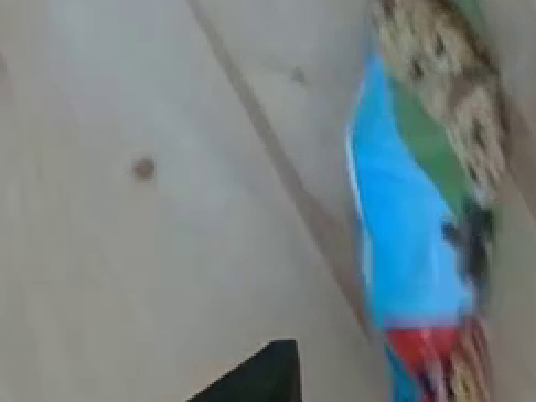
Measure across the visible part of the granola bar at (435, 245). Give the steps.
True span ~ 2.6 cm
Opposite edges: (358, 245), (490, 245)
Span in pixels = 490 - 358 = 132 px
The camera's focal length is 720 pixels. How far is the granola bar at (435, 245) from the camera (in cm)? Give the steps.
Depth = focal length * true span / span in pixels = 720 * 2.6 / 132 = 14.2 cm
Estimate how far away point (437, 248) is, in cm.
13.5
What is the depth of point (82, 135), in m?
0.169
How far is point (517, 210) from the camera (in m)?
0.163
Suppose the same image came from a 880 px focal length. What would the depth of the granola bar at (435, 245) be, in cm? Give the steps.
Depth = focal length * true span / span in pixels = 880 * 2.6 / 132 = 17.3 cm
